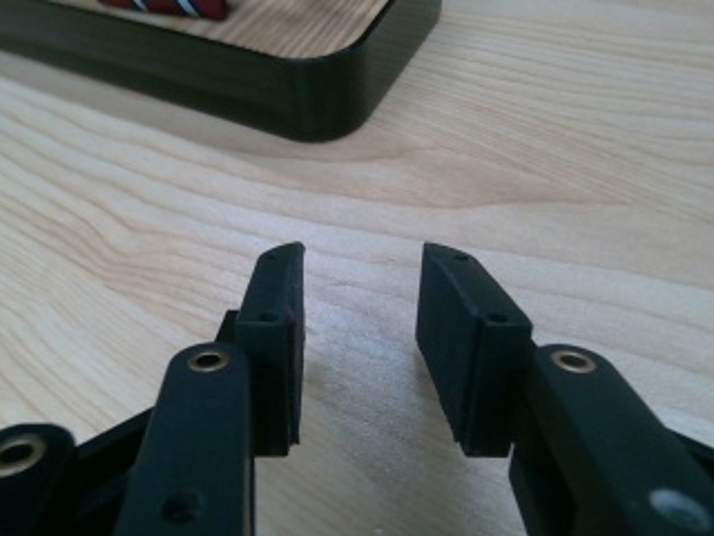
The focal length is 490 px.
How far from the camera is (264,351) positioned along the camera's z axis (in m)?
0.071

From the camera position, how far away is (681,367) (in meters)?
0.112

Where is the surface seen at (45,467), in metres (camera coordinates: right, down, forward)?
(-0.035, 0.023, 0.052)

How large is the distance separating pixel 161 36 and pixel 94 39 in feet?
0.119

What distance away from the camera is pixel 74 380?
0.378 ft

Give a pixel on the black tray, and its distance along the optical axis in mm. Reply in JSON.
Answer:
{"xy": [219, 85], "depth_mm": 150}

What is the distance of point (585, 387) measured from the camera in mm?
64

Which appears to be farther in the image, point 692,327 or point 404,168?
point 404,168

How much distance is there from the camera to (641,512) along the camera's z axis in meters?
0.047

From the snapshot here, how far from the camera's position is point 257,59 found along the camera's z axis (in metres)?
0.133

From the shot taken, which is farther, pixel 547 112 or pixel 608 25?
pixel 608 25

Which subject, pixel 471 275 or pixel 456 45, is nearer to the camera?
pixel 471 275

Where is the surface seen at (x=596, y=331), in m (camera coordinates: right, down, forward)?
(0.056, 0.015, 0.117)

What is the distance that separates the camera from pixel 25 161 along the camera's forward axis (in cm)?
15.9

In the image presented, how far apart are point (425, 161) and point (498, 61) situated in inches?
2.19

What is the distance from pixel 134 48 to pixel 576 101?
0.476ft

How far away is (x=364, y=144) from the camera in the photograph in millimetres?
154

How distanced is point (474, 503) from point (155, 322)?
86mm
